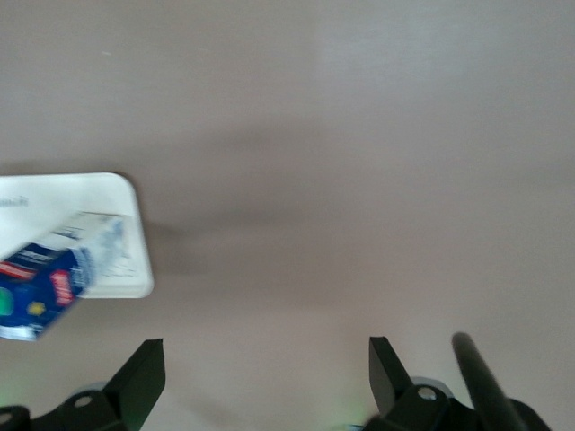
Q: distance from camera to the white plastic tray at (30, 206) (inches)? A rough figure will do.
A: Approximately 22 in
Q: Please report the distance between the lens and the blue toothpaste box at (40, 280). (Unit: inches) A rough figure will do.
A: Approximately 16 in
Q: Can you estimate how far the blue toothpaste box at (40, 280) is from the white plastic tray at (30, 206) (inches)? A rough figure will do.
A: Approximately 9 in
